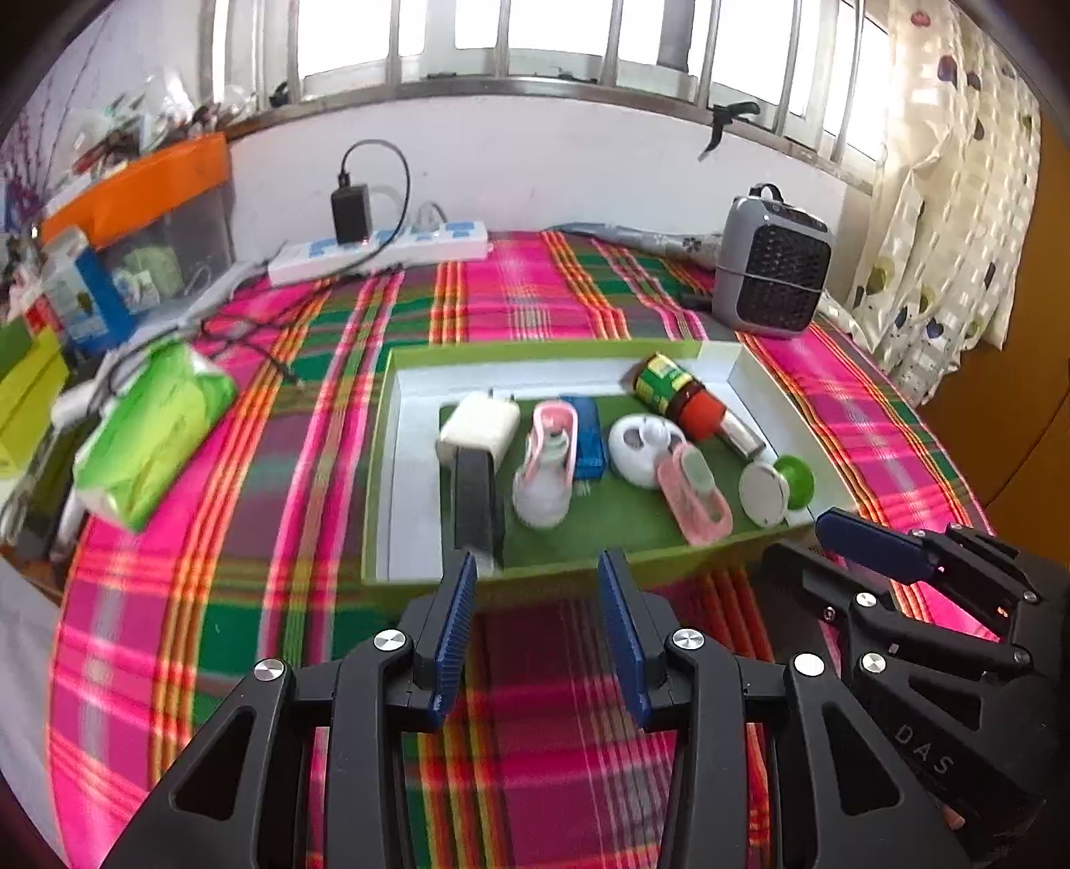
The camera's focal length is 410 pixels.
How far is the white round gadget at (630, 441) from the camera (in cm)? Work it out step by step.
Real span ~ 3.0 cm
Opposite edges: (610, 430), (660, 458)
Span in pixels = sqrt((660 - 610)**2 + (458 - 430)**2) = 57 px
Depth = focal length * real span / span in pixels = 410 * 3.0 / 57 = 21.6 cm
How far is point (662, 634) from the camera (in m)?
0.080
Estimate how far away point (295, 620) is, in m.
0.152
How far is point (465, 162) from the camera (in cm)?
43.2
